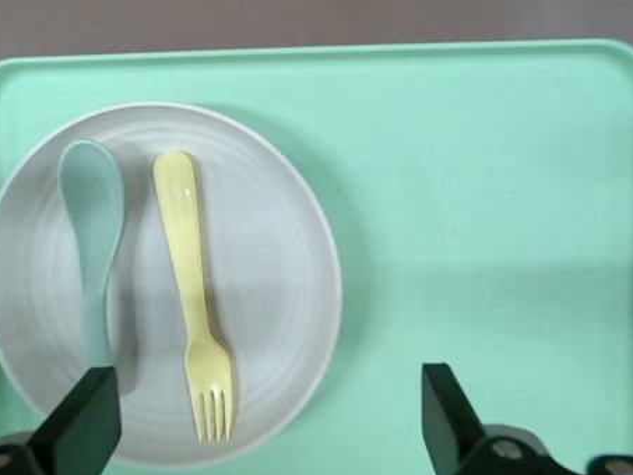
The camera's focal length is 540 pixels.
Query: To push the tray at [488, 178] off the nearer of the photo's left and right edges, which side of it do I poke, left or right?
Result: left
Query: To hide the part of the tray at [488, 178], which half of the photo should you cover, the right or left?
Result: right
